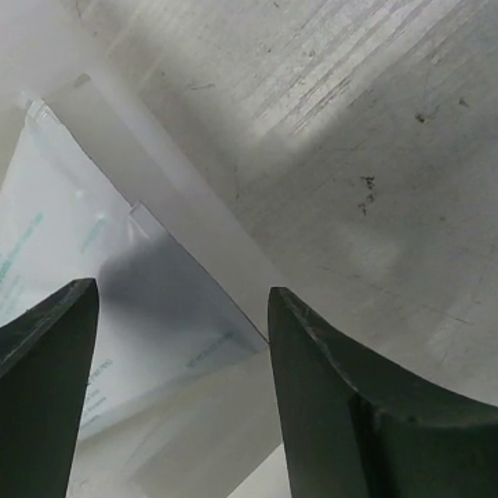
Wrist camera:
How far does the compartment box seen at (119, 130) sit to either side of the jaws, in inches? Should be 0.8 inches left.
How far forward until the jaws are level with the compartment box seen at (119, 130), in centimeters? Estimated 4.5 centimeters.
